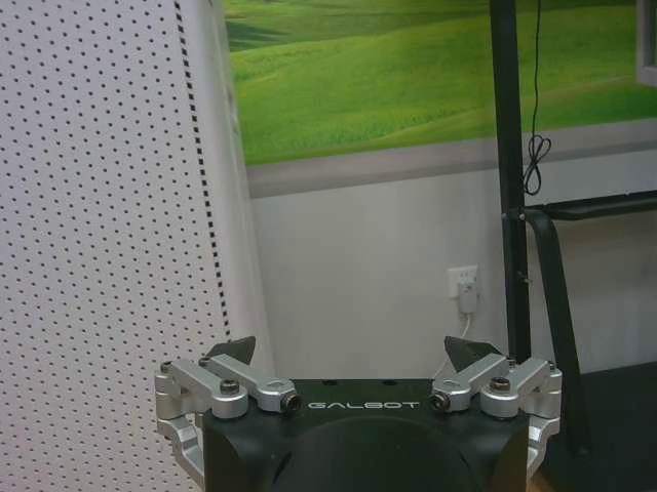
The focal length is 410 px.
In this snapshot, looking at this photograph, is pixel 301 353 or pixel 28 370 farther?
pixel 301 353

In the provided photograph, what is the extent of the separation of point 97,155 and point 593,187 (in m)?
1.192

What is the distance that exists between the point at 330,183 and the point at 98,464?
0.763 metres

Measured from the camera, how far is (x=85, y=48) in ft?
1.635

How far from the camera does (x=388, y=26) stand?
3.334 feet

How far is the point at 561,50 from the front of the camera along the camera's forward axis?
1052 mm

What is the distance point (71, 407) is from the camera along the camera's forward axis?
0.561 metres

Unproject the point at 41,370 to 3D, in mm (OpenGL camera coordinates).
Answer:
(-394, -163, -550)

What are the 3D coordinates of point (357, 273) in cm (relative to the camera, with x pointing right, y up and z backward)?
(7.7, -5.8, -110.3)

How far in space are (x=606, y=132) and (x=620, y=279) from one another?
41.7 cm

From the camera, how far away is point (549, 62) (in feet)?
3.456

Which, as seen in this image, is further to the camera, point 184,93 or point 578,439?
point 578,439

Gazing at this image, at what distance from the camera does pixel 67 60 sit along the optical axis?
49.8cm

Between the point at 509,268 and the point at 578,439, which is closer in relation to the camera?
the point at 578,439

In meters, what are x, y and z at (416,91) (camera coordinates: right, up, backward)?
(0.224, 0.414, -1.044)

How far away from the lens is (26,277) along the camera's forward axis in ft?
1.742

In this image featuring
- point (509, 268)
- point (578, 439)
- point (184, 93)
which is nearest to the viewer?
point (184, 93)

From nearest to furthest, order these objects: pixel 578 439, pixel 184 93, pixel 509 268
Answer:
pixel 184 93, pixel 578 439, pixel 509 268

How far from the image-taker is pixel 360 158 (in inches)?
41.70

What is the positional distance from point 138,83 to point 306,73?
0.593 meters

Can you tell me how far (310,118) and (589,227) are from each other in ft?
2.705

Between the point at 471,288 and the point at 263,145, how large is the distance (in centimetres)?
67.1

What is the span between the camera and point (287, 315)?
1.108 m
